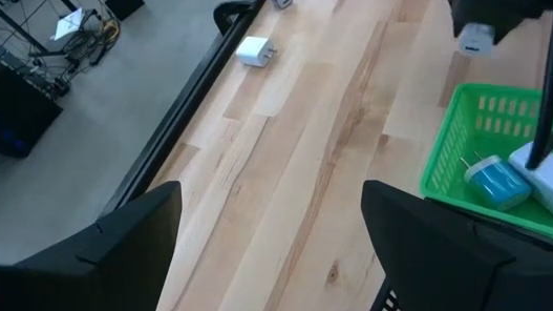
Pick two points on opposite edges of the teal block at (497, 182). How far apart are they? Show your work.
Physical size ≈ 3.1 cm
Opposite edges: (482, 199), (511, 168)
Size in the image = √((511 − 482)² + (199 − 168)²) = 42 px
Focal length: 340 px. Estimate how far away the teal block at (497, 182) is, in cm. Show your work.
Depth = focal length × physical size / size in the image = 340 × 3.1 / 42 = 25.1 cm
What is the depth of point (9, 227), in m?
2.105
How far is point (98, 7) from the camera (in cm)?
328.7
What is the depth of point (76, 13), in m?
3.224
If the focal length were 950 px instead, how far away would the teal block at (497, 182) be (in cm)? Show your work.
Depth = focal length × physical size / size in the image = 950 × 3.1 / 42 = 70.1 cm
